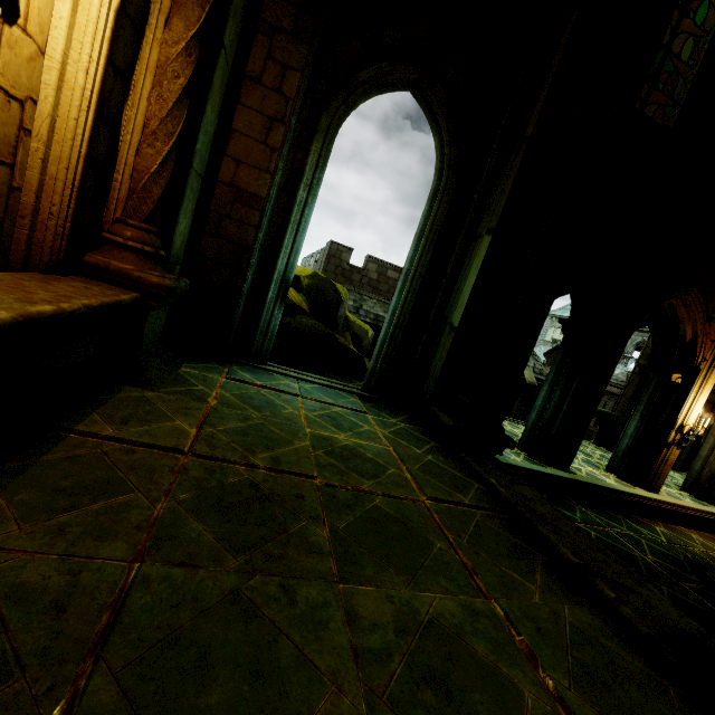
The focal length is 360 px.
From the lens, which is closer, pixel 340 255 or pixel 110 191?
pixel 110 191

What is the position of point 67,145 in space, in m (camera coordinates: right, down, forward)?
(-2.40, -1.75, 2.96)

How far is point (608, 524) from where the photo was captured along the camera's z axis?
6.57 meters

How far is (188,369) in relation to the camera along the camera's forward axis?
4832 mm

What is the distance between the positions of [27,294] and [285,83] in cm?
445

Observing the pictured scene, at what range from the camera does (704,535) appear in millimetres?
8102

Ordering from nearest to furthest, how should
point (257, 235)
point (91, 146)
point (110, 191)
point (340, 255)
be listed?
point (91, 146), point (110, 191), point (257, 235), point (340, 255)

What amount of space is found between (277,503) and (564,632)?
2073 mm

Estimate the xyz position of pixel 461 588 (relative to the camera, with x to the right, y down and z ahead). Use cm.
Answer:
(72, 160, 247)

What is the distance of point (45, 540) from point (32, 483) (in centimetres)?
50

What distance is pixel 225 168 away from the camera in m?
5.05

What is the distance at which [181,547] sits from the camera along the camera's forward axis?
6.51 ft

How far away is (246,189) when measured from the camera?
5.18 metres

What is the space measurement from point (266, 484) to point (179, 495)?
659 millimetres

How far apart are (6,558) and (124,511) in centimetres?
53

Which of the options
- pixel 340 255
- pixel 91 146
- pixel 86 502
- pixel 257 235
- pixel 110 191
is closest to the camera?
pixel 86 502

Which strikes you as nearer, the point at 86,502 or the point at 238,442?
the point at 86,502

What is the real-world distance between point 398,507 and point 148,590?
208 centimetres

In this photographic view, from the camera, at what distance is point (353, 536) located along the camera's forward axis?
8.59ft

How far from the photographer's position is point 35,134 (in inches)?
111

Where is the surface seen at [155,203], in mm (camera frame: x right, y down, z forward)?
(-2272, -1730, 4027)

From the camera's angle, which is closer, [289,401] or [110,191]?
[110,191]

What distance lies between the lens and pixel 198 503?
2375 mm
